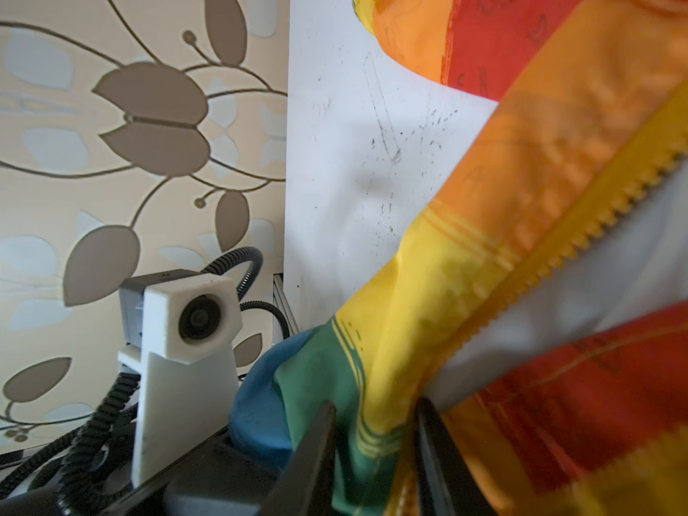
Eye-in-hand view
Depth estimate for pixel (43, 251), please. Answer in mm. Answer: The range from the camera to pixel (43, 251) is 485 mm.
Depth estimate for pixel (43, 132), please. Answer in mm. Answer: The range from the camera to pixel (43, 132) is 437 mm.
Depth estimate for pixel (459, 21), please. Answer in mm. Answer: The range from the camera to pixel (459, 21) is 114 mm.
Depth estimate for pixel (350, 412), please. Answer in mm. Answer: The range from the camera to pixel (350, 412) is 97 mm.
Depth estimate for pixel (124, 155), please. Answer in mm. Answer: The range from the camera to pixel (124, 155) is 475 mm.
